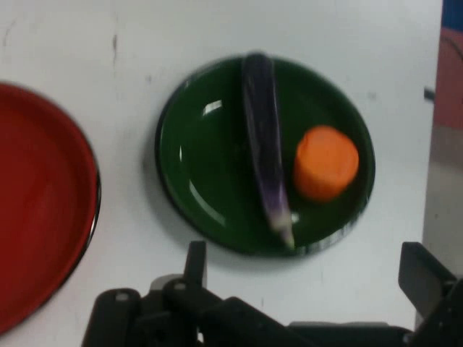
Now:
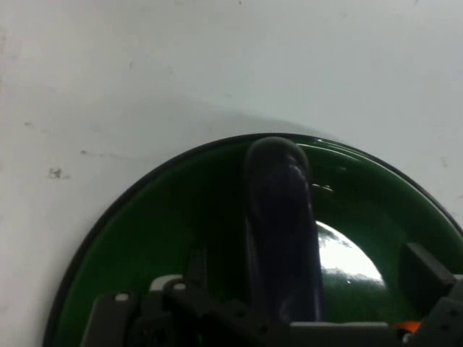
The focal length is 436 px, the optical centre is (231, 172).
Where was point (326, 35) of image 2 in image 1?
[288, 10]
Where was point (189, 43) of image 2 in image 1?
[213, 12]
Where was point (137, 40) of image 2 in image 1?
[185, 10]
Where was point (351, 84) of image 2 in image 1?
[302, 34]
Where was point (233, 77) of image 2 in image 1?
[237, 29]
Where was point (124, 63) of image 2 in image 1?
[179, 21]
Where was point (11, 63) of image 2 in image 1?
[122, 20]
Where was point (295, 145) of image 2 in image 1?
[269, 54]
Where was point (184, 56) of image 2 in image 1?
[210, 18]
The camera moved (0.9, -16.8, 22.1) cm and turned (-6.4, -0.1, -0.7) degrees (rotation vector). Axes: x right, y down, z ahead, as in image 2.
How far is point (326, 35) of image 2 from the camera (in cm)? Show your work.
Match in image 1: (288, 10)
Lens distortion: small
Corrected for the turn = (288, 10) rotated by (6.4, 0.1, 0.7) degrees = (294, -47)
Shift in y = -47 - 35 = -82 px
Pixels from centre = -47 - 172 = -219 px
Depth = (focal length · move down - pixels from centre · move ahead) / shift = (436 · (-16.8) - (-219) · 22.1) / (-82) = (-7324.8 - (-4839.9)) / (-82) = -2484.9 / (-82) = 30.3 cm
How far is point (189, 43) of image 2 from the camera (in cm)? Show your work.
Match in image 1: (213, 12)
Lens distortion: small
Corrected for the turn = (213, 12) rotated by (6.4, 0.1, 0.7) degrees = (215, -46)
Shift in y = -46 - 43 = -89 px
Pixels from centre = -46 - 172 = -218 px
Depth = (focal length · move down - pixels from centre · move ahead) / shift = (436 · (-16.8) - (-218) · 22.1) / (-89) = (-7324.8 - (-4817.8)) / (-89) = -2507 / (-89) = 28.2 cm
